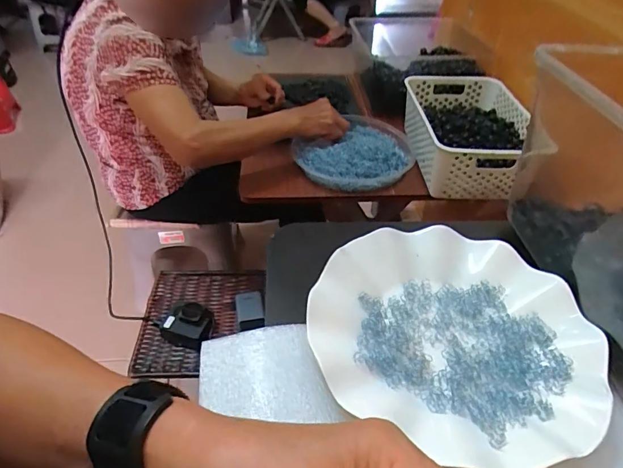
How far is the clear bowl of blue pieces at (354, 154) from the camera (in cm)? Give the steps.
Edges: (291, 153), (413, 154)
Physical span ≈ 24.1 cm
Span in pixels = √((413 - 291)² + (154 - 153)²) = 122 px
Focal length ≈ 430 px
Distance = focal length × physical span / span in pixels = 430 × 24.1 / 122 = 84.9 cm
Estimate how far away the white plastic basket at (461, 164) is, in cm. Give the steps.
Edges: (403, 123), (529, 123)
Physical span ≈ 25.2 cm
Span in pixels = 529 - 403 = 126 px
Distance = focal length × physical span / span in pixels = 430 × 25.2 / 126 = 86.0 cm
